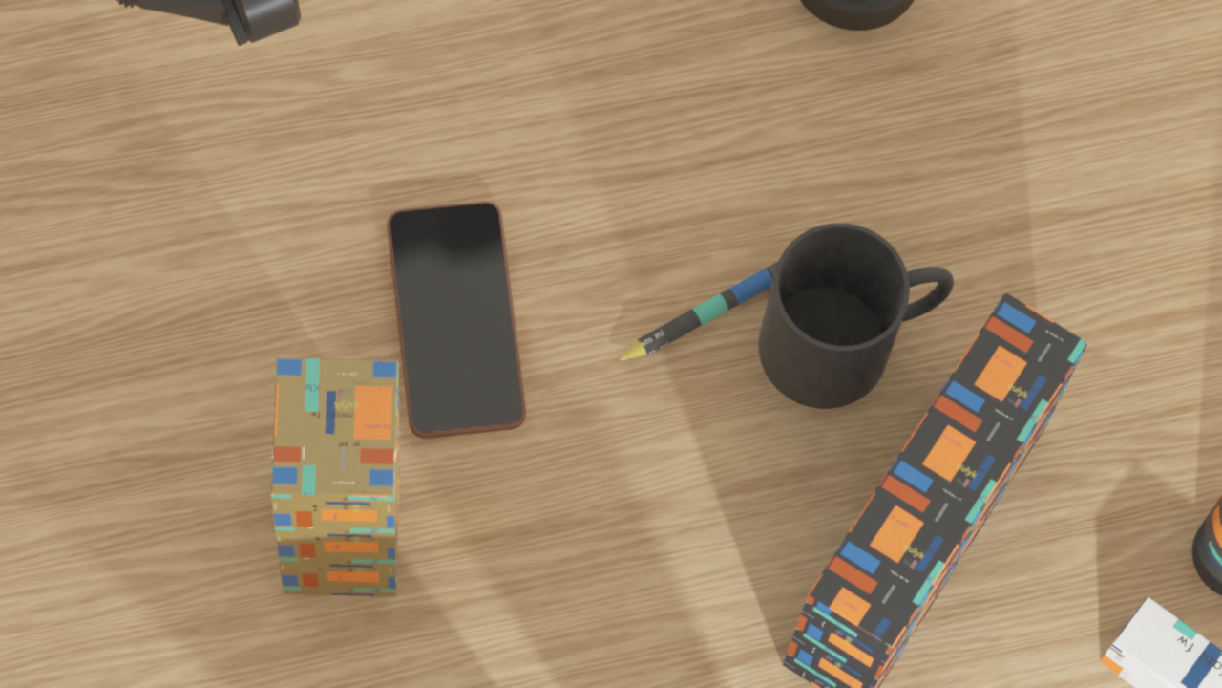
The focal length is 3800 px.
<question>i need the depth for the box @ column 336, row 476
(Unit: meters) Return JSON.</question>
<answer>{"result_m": 2.14}</answer>
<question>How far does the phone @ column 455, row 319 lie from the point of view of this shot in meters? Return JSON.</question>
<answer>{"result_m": 2.39}</answer>
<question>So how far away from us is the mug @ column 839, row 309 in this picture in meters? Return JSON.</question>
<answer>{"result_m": 2.40}</answer>
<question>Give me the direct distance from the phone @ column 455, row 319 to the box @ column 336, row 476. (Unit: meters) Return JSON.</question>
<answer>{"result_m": 0.27}</answer>
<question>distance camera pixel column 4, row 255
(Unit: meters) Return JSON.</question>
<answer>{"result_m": 2.39}</answer>
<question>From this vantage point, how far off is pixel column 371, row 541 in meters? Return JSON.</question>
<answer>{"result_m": 2.22}</answer>
